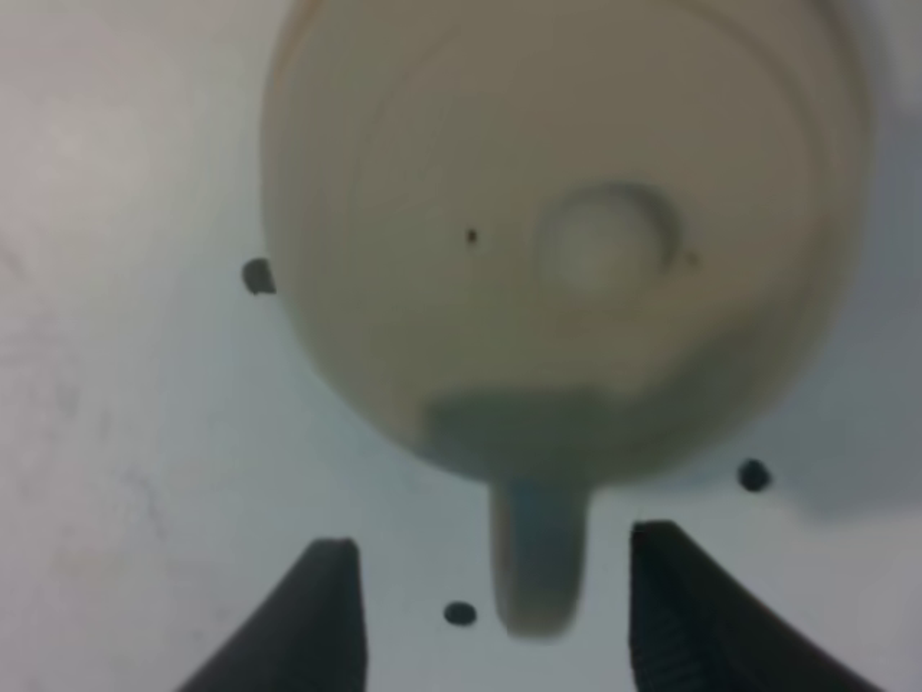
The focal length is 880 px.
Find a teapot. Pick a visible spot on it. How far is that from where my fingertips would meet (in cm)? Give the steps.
Where the fingertips would meet: at (482, 565), depth ≈ 12.0 cm
Teapot: at (561, 218), depth ≈ 16.7 cm
Forward = object depth − fingertip depth = 16.7 − 12.0 = 4.7 cm
Right of the fingertips ≈ 1.6 cm
Down from the fingertips ≈ -5.4 cm
Straight-line distance = √(forward² + right² + down²) = √(4.7² + 1.6² + (-5.4)²) = 7.3 cm
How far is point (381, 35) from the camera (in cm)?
15.7
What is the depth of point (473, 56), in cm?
15.8
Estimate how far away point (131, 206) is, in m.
0.170
